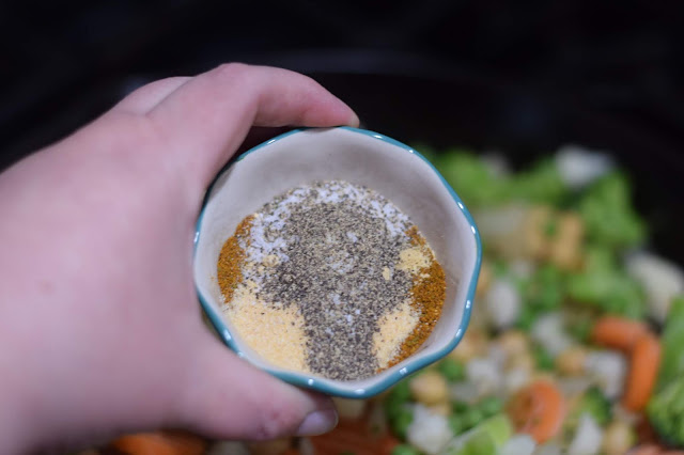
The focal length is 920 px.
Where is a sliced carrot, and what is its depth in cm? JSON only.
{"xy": [641, 372], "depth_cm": 36.4}
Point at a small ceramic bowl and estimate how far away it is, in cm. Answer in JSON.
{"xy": [358, 170], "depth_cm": 26.4}
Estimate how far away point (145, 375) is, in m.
0.223
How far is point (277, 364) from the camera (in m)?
0.243
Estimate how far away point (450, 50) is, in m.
0.535
